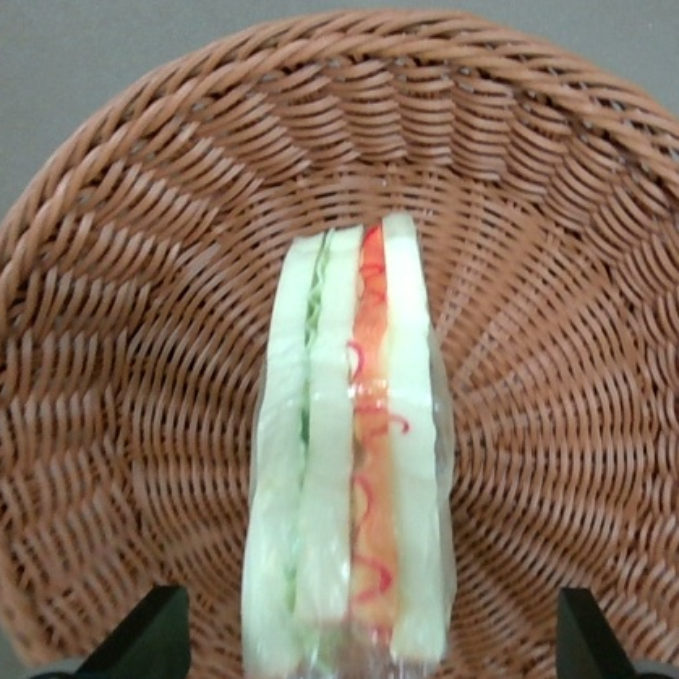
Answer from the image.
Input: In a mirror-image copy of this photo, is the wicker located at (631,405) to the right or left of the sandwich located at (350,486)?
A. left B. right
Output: A. left
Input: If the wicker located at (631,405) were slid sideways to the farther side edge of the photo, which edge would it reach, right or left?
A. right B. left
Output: B. left
